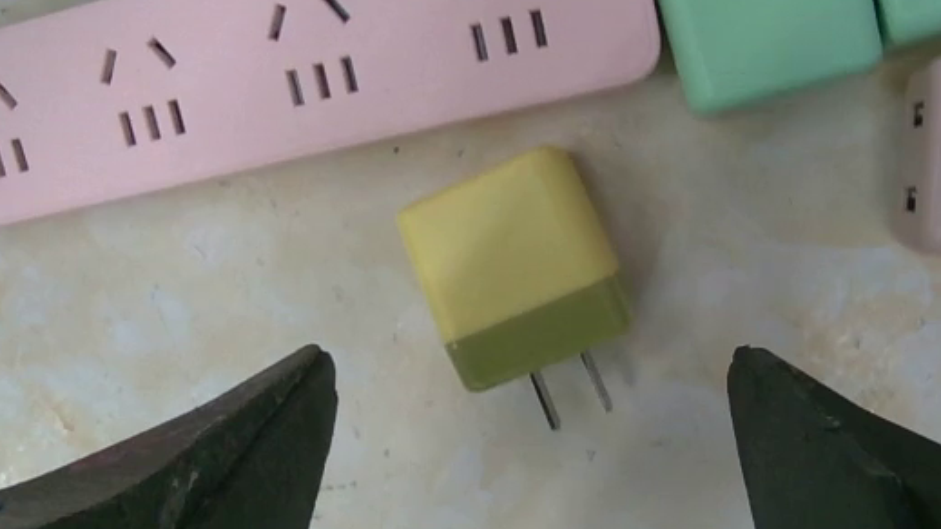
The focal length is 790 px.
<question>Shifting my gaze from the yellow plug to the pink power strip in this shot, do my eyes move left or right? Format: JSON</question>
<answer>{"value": "left"}</answer>
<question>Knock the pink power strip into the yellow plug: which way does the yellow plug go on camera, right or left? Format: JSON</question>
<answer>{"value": "right"}</answer>
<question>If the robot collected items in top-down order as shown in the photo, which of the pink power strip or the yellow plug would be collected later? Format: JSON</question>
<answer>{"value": "the yellow plug"}</answer>
